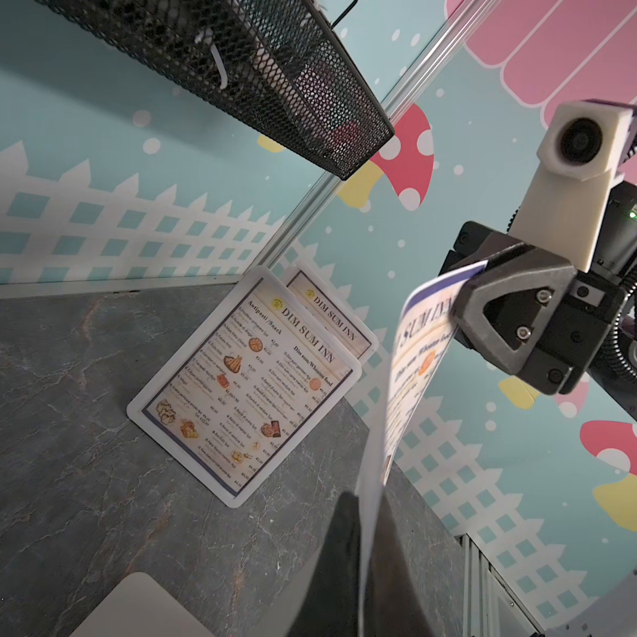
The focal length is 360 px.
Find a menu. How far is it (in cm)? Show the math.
Position in the image: (264, 372)
Endpoints: (179, 459), (312, 316)
Size in the image = sqrt((312 - 179)^2 + (459 - 316)^2) = 195 px
Actual size: about 21.8 cm
Depth = focal length * actual size / size in the image = 360 * 21.8 / 195 = 40.2 cm
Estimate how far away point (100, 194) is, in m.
0.427
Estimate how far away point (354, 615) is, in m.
0.060
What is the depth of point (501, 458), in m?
0.737
